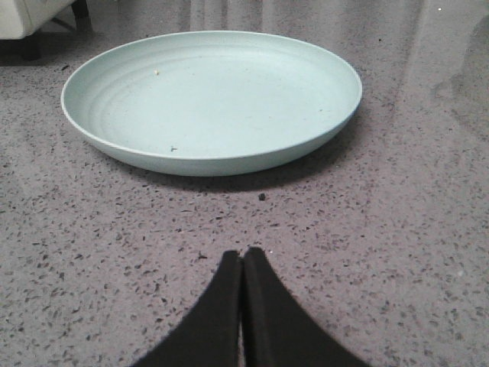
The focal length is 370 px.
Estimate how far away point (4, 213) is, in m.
0.193
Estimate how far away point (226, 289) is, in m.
0.088
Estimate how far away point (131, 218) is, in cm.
19.1
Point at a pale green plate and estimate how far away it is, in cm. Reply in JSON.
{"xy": [210, 96], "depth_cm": 29.0}
